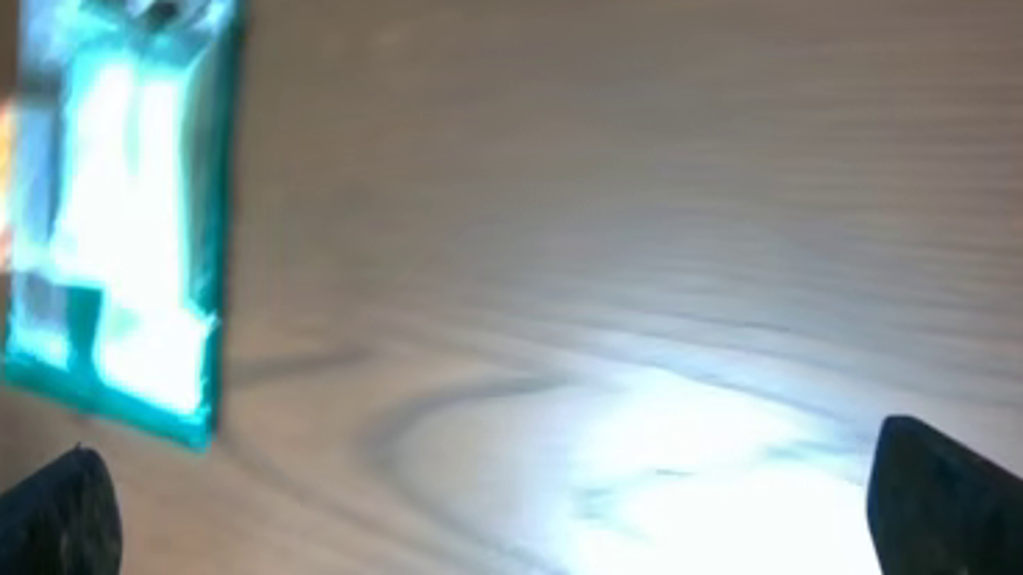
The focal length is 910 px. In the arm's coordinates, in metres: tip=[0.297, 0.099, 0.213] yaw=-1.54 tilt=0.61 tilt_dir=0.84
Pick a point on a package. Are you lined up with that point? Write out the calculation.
Package: at (109, 126)
Spot straight below the gripper: (783, 275)
Gap right in the picture ≈ -0.264 m
Gap up in the picture ≈ 0.050 m
Picture right, in the arm's axes = (cos(yaw), sin(yaw)) = (cos(-1.54), sin(-1.54)) = (0.031, -1.000)
Picture up, in the arm's axes = (-sin(yaw), cos(yaw)) = (1.000, 0.031)
Move = gap right × picture right + gap up × picture up = -0.264 × (0.031, -1.000) + 0.050 × (1.000, 0.031) = (0.042, 0.266) m
Target = tip + move = (0.297, 0.099) + (0.042, 0.266) = (0.339, 0.365) m
Distance to move = √(0.042² + 0.266²) = 0.269 m
Lined up (within 0.02 m)? 0.269 ≥ 0.02, so no
